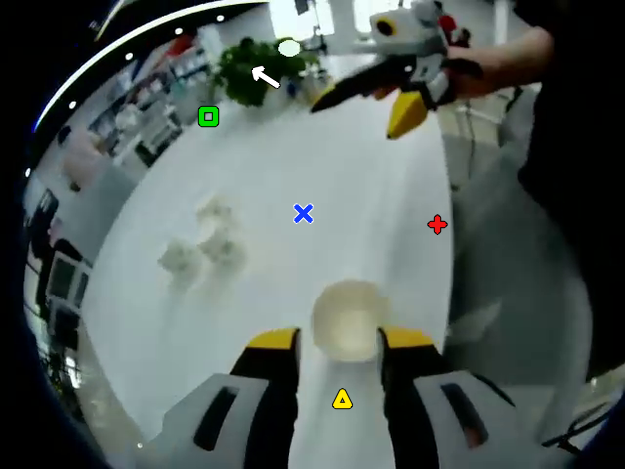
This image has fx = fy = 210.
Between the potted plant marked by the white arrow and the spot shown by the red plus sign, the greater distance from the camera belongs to the potted plant marked by the white arrow.
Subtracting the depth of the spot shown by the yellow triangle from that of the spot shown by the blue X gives 0.154 m.
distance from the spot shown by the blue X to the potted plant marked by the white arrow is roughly 0.493 m
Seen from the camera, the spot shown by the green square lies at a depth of 0.826 m.
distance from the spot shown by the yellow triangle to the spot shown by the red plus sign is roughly 0.295 m
